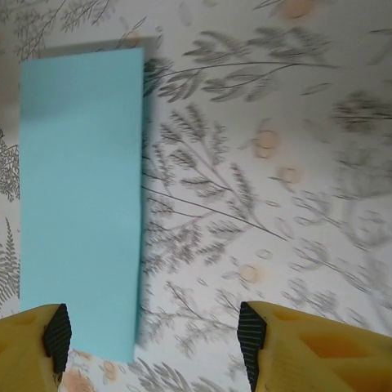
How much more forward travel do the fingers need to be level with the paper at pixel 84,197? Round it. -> About 5 in.
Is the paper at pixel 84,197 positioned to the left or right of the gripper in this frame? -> Left.
